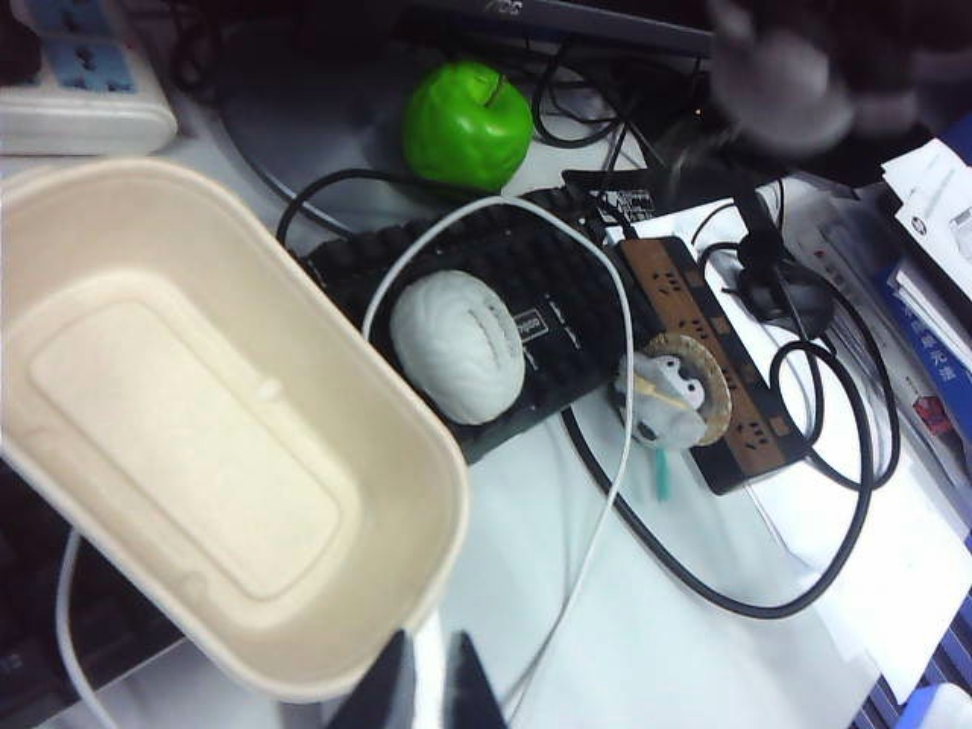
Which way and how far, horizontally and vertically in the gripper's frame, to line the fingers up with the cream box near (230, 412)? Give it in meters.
0.096 m to the left; 0.066 m down
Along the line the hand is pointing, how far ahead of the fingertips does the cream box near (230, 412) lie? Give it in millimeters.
159 mm
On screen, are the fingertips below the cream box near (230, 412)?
yes
